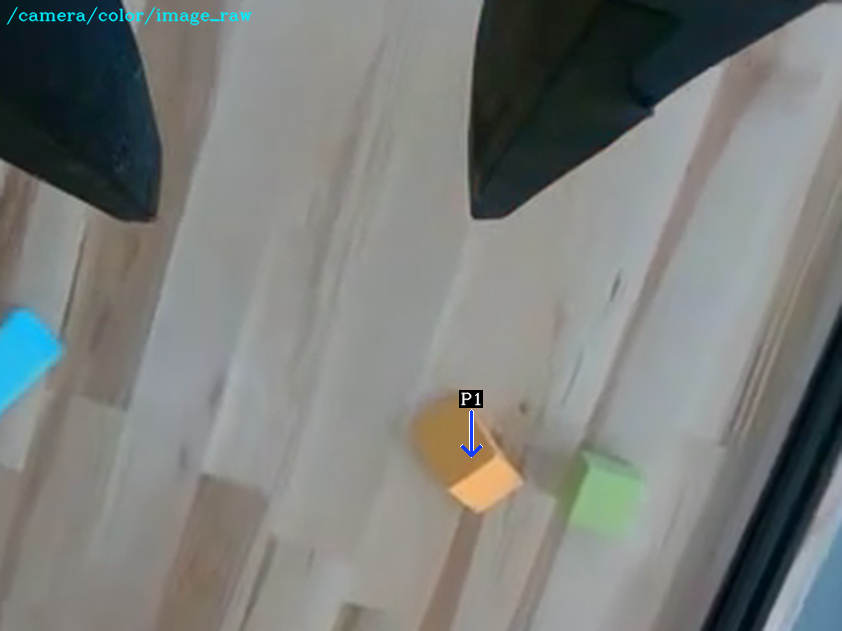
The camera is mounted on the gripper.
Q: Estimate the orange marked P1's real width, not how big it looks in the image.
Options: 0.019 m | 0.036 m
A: 0.036 m
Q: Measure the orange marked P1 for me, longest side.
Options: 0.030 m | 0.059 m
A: 0.059 m
